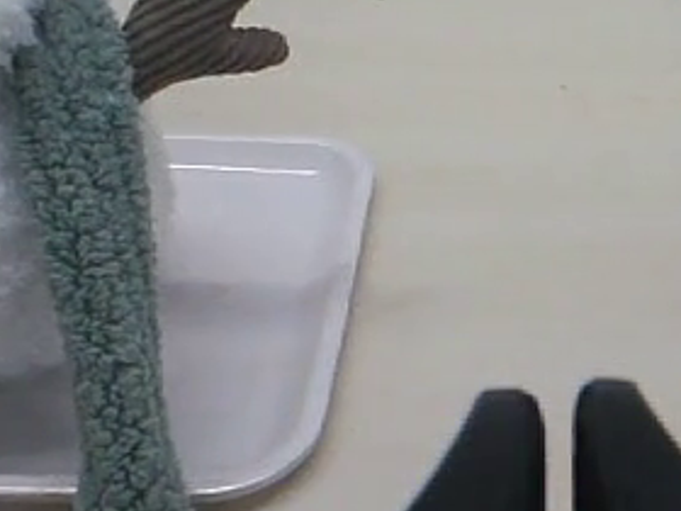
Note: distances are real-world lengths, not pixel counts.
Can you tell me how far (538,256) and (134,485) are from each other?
18.5cm

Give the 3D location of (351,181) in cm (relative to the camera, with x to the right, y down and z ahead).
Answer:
(0.4, -3.1, 49.6)

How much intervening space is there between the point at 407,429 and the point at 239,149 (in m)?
0.180

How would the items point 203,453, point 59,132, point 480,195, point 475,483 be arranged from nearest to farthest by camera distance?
point 475,483, point 59,132, point 203,453, point 480,195

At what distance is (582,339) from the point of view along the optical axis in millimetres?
414

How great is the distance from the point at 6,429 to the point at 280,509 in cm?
9.4

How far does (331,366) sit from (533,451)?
30.7 cm

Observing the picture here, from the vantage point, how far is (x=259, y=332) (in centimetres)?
42.6

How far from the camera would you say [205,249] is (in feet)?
1.532

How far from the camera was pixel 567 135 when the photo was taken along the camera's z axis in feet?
1.712

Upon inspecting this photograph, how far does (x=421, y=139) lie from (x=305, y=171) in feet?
0.179

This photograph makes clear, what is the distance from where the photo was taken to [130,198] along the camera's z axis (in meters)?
0.344

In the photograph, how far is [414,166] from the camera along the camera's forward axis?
1.665 feet

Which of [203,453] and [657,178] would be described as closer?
[203,453]

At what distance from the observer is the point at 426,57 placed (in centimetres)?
58.5

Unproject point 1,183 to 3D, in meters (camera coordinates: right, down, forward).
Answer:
(-0.091, -0.020, 0.344)

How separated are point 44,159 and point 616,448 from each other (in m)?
0.262

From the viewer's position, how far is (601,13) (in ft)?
2.031

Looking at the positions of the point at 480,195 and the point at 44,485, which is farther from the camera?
the point at 480,195

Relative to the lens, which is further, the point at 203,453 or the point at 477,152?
the point at 477,152

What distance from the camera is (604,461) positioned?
0.317 ft

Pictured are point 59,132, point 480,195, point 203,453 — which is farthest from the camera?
point 480,195

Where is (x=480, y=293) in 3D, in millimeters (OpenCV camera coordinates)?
(51, 14, 438)
